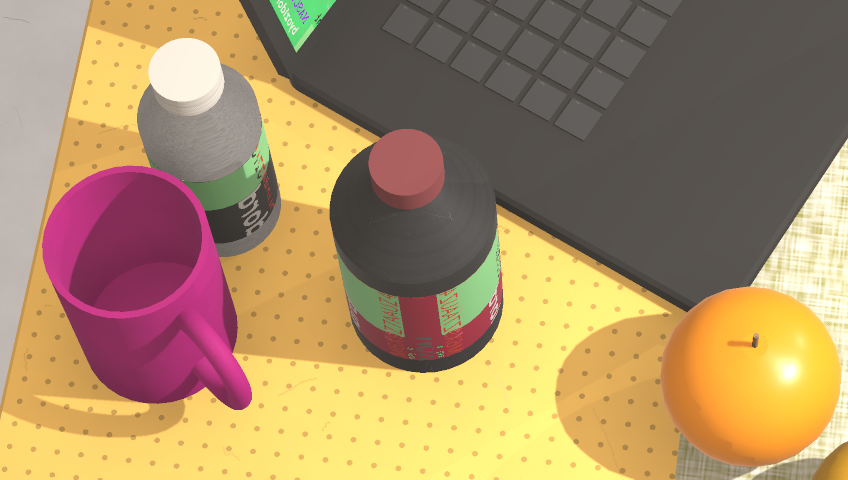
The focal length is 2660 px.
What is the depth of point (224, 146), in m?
1.126
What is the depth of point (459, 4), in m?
1.245
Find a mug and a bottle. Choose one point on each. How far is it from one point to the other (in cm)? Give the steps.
Mug: at (137, 265), depth ≈ 120.7 cm
Bottle: at (211, 142), depth ≈ 112.2 cm
Difference in the image plane ≈ 6.6 cm
Depth difference = 120.7 − 112.2 = 8.5 cm
Total distance = √(difference in the image plane² + depth difference²) = √(6.6² + 8.5²) = 10.8 cm
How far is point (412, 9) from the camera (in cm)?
124.5
